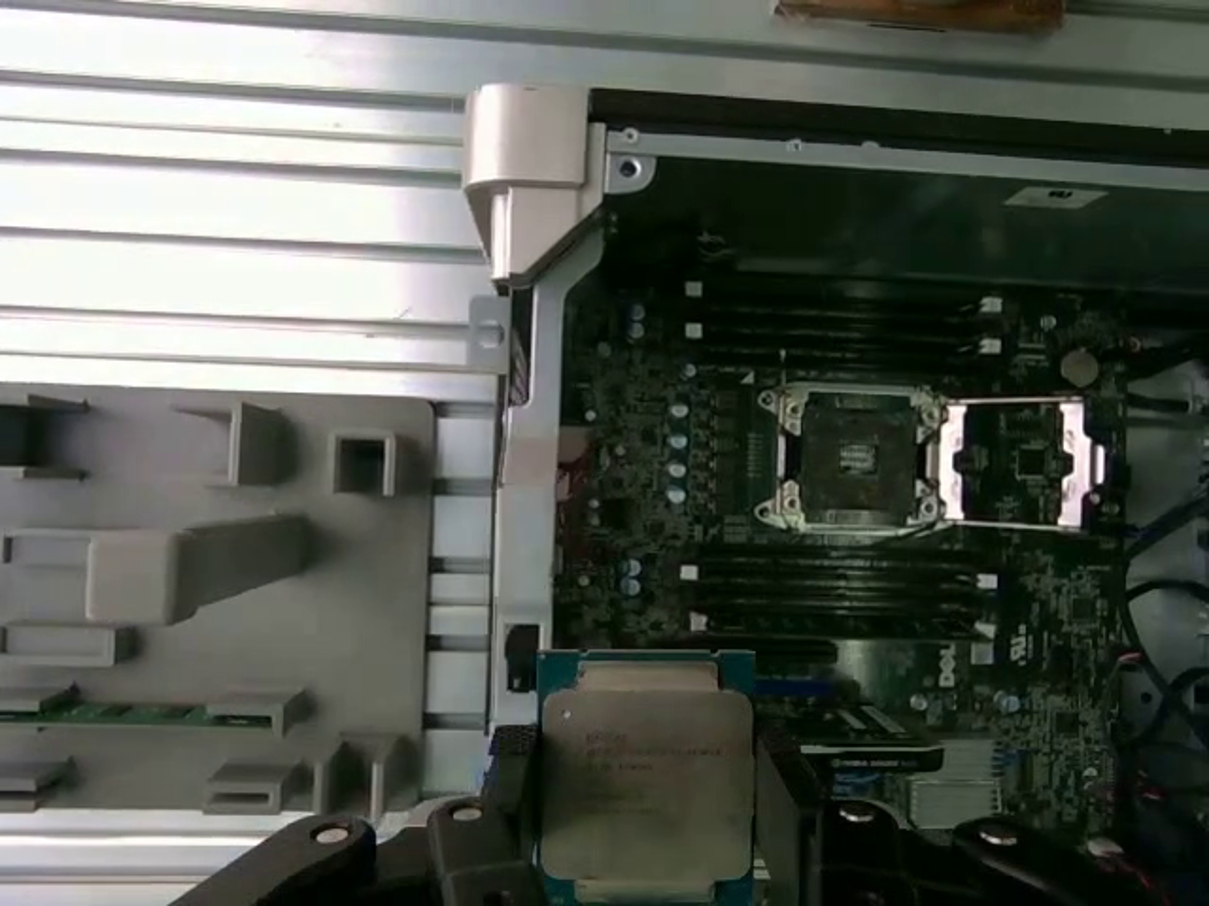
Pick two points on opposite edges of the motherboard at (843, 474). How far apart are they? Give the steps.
True size ≈ 23.0 cm
Endpoints: (828, 769), (853, 281)
Apparent size = sqrt((853 - 828)^2 + (769 - 281)^2) = 489 px
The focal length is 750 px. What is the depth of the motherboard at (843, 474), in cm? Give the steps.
Distance = focal length * true size / apparent size = 750 * 23.0 / 489 = 35.3 cm
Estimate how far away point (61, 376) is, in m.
0.375
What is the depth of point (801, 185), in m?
0.248
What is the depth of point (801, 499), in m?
0.371
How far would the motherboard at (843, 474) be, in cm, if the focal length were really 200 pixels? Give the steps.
Distance = focal length * true size / apparent size = 200 * 23.0 / 489 = 9.4 cm
